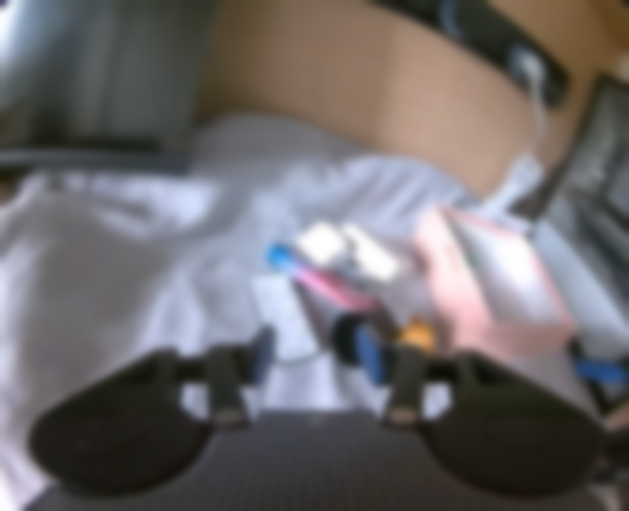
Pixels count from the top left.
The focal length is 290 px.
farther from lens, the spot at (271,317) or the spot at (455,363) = spot at (271,317)
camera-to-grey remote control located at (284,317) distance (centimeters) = 25
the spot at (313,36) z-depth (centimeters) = 28
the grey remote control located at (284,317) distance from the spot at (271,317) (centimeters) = 1
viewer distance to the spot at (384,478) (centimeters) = 4
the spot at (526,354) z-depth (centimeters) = 27
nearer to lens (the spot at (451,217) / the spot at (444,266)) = spot at (444,266)
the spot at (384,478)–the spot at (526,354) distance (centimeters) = 34
